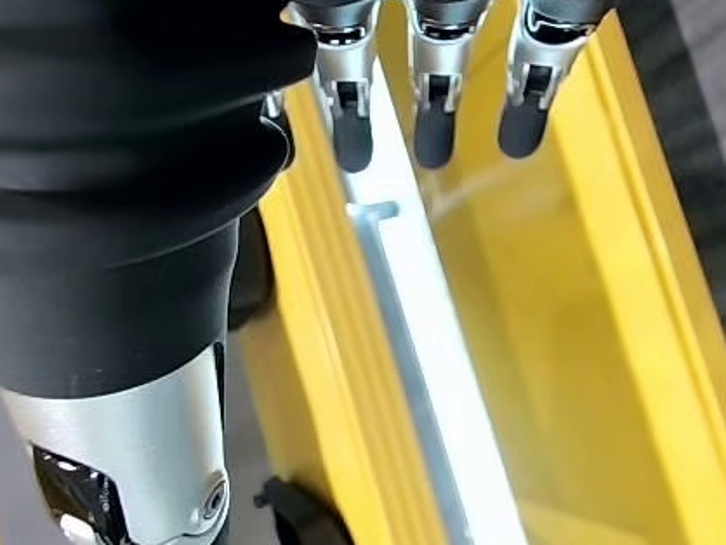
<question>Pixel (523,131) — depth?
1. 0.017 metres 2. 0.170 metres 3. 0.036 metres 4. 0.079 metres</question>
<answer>2</answer>
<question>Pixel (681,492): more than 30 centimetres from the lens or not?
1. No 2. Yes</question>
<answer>2</answer>
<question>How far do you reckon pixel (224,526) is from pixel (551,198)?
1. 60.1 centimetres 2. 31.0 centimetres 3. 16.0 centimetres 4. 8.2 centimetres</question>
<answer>1</answer>
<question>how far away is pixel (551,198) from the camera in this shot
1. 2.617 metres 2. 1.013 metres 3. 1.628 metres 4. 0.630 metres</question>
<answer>4</answer>
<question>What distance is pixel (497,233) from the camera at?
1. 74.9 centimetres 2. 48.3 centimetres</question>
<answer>1</answer>
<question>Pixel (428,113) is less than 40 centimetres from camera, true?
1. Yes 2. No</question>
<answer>1</answer>
